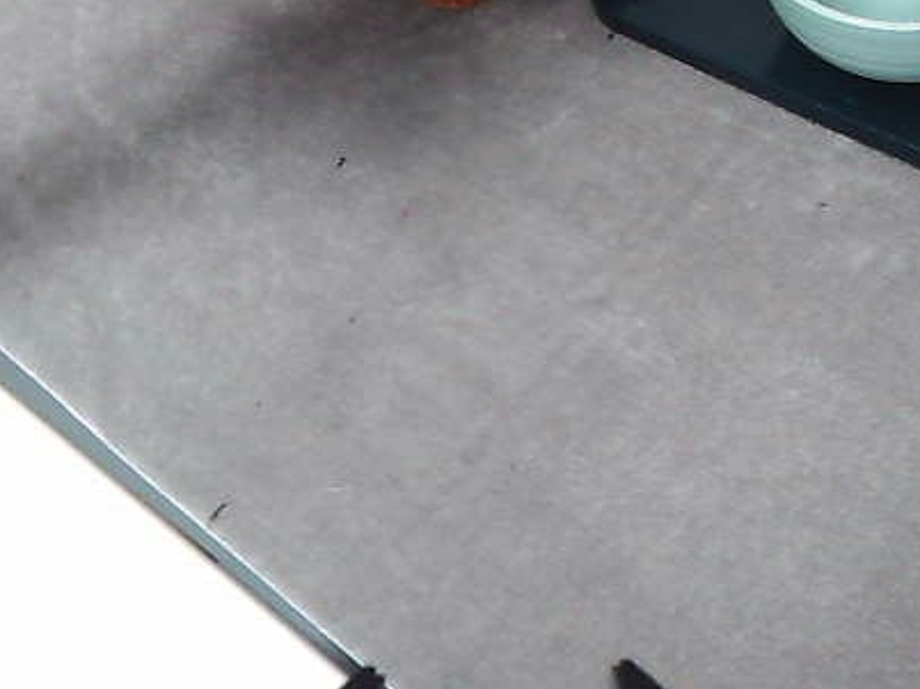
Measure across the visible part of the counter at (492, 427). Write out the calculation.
Actual size ≈ 25.4 cm
Endpoints: (349, 652), (713, 80)
Apparent size = sqrt((713 - 349)^2 + (652 - 80)^2) = 678 px
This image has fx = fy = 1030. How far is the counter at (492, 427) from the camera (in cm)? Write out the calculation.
Distance = focal length * actual size / apparent size = 1030 * 25.4 / 678 = 38.6 cm
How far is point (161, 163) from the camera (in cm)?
46.9
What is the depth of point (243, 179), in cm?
45.1
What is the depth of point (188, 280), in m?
0.440
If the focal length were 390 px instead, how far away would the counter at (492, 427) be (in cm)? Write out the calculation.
Distance = focal length * actual size / apparent size = 390 * 25.4 / 678 = 14.6 cm
